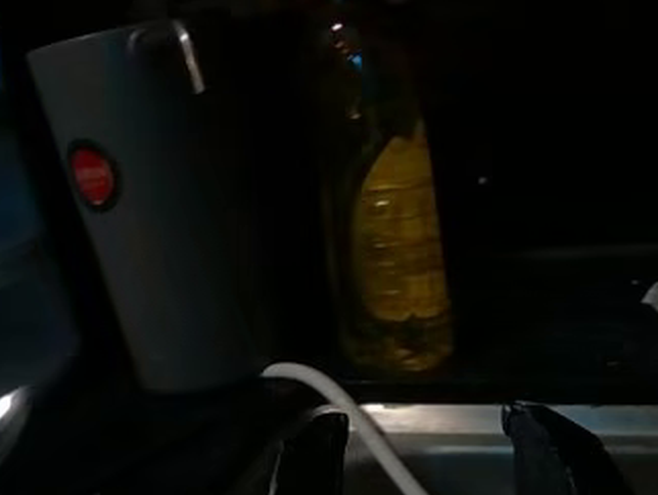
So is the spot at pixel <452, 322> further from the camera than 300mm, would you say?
Yes.

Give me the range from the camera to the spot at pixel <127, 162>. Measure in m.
0.493m.

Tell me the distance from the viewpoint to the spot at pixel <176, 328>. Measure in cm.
52.1cm.

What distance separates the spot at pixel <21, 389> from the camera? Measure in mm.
547mm.

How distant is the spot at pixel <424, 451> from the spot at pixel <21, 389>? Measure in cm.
27.0cm.

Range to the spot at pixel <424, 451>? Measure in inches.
18.9in.

